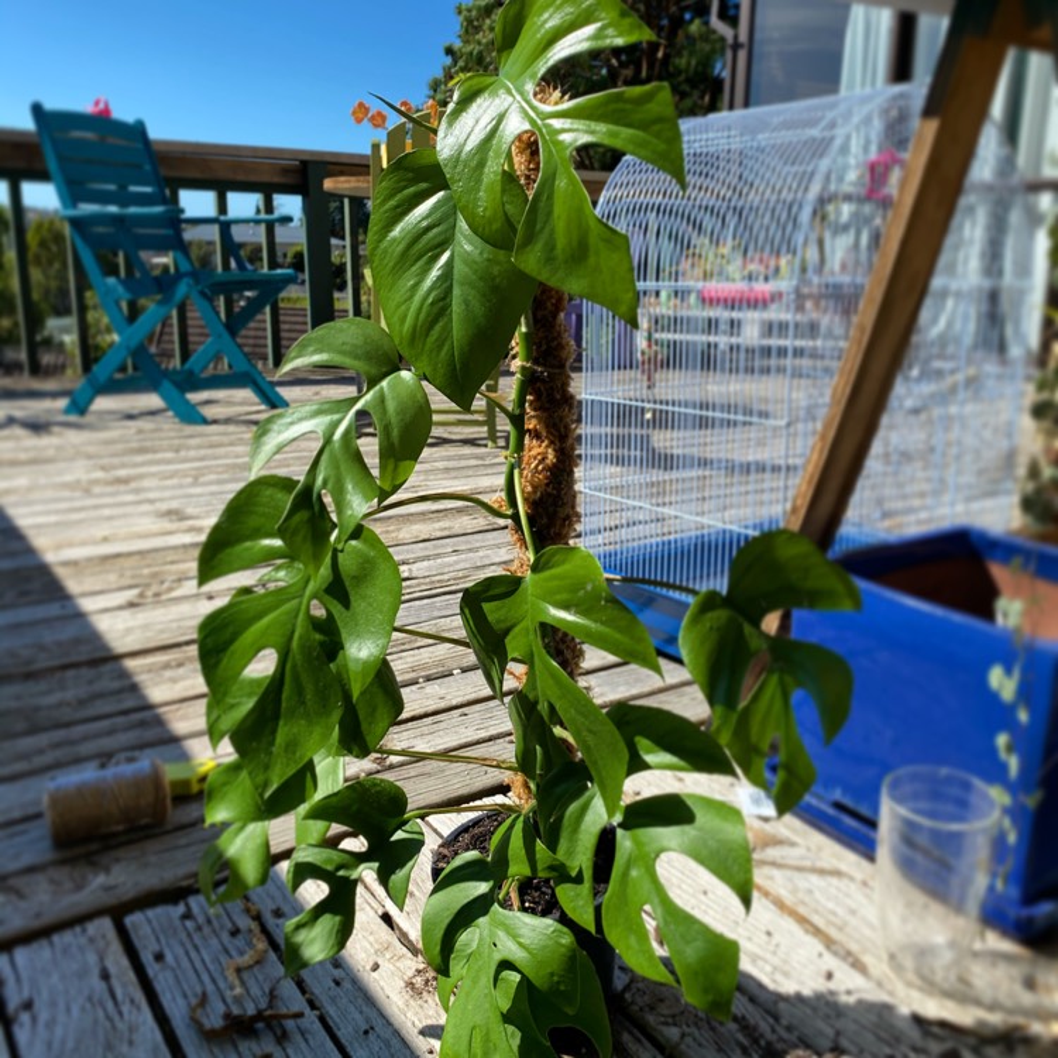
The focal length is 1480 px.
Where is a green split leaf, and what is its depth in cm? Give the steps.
Pixel: (295, 648)
Edge pixels: (250, 775), (360, 526)
Apparent size = sqrt((360 - 250)^2 + (775 - 526)^2) = 272 px
Physical size ≈ 14.9 cm
Distance from the camera = focal length * physical size / apparent size = 1480 * 14.9 / 272 = 81.1 cm
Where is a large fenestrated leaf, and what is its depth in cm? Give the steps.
Pixel: (776, 658)
Edge pixels: (770, 533), (776, 807)
Apparent size = sqrt((776 - 770)^2 + (807 - 533)^2) = 274 px
Physical size ≈ 14.7 cm
Distance from the camera = focal length * physical size / apparent size = 1480 * 14.7 / 274 = 79.4 cm
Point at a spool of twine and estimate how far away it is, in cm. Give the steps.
Pixel: (106, 801)
Edge pixels: (44, 814), (168, 786)
Apparent size = sqrt((168 - 44)^2 + (814 - 786)^2) = 127 px
Physical size ≈ 10.3 cm
Distance from the camera = focal length * physical size / apparent size = 1480 * 10.3 / 127 = 120.0 cm
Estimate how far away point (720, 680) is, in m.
0.80
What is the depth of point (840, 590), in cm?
78.8
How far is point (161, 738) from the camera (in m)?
1.40
